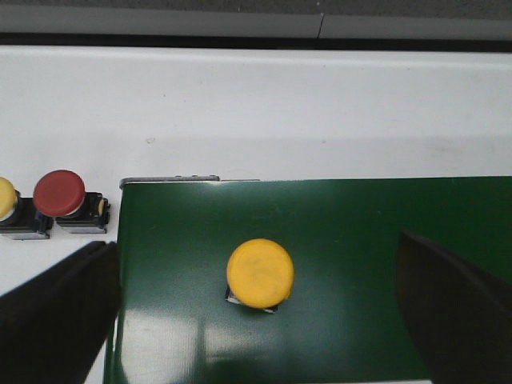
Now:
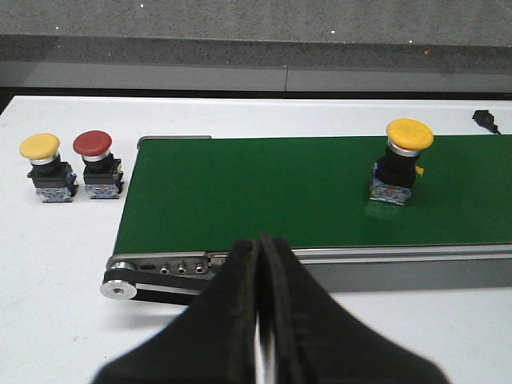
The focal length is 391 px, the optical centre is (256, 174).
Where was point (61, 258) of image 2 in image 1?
hidden
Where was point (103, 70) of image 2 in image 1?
[61, 16]
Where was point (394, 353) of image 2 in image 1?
on the gripper
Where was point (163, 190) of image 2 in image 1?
[161, 282]
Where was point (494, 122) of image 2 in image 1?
out of view
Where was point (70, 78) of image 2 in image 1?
[18, 25]
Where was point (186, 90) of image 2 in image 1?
[180, 38]
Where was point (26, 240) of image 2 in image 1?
hidden
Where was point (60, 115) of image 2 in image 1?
[15, 84]
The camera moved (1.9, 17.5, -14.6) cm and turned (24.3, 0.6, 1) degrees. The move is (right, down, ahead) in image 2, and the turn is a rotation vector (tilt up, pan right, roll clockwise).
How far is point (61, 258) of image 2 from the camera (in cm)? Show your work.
Same point in image 1: hidden, so can't triangulate
Estimated depth ≈ 39.7 cm
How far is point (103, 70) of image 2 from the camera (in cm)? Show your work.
Same point in image 1: (61, 16)
Lens distortion: small
With the camera's turn undone = (61, 16) rotated by (-24.3, -0.6, -1) degrees = (69, 193)
Shift in y = 193 - 70 = 123 px
Pixels from centre = 193 - 174 = 19 px
Depth = (focal length · move down - pixels from centre · move ahead) / shift = (391 · 17.5 - 19 · (-14.6)) / 123 = (6842.5 - (-277.4)) / 123 = 7119.9 / 123 = 57.9 cm
